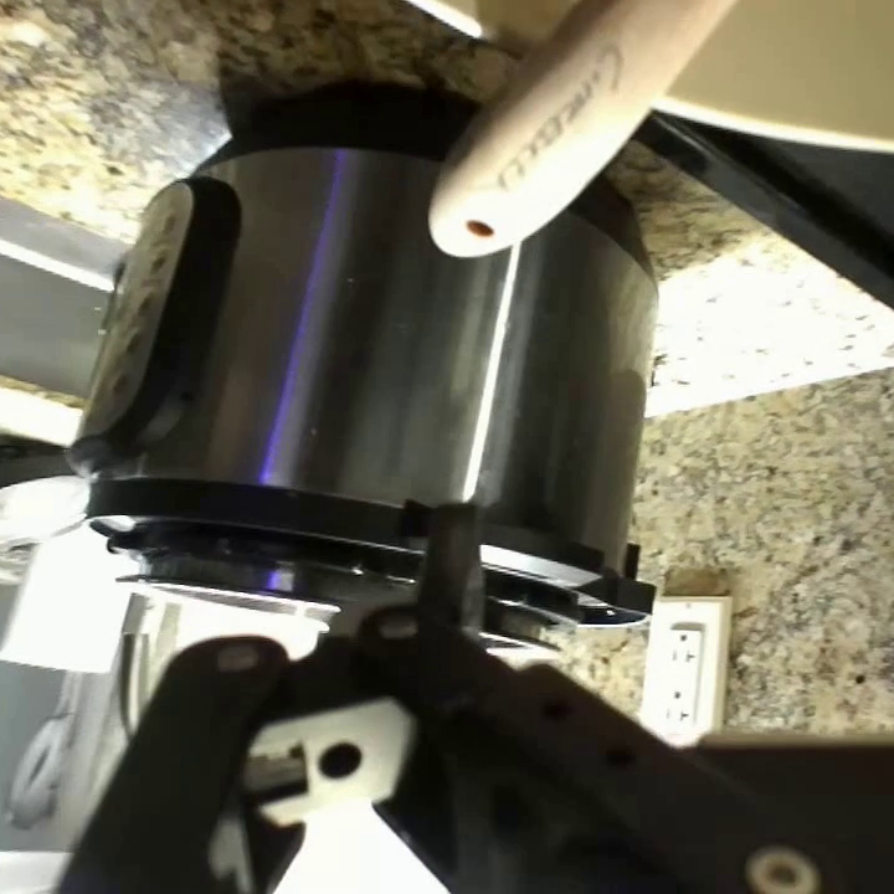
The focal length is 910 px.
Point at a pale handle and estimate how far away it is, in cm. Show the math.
Location: (549, 132)
Endpoints: (518, 66), (618, 150)
Apparent size = sqrt((618 - 518)^2 + (150 - 66)^2) = 131 px
Real size ≈ 2.1 cm
Distance = focal length * real size / apparent size = 910 * 2.1 / 131 = 14.6 cm
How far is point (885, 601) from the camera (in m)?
0.528
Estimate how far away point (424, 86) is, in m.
0.372
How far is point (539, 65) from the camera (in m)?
0.147
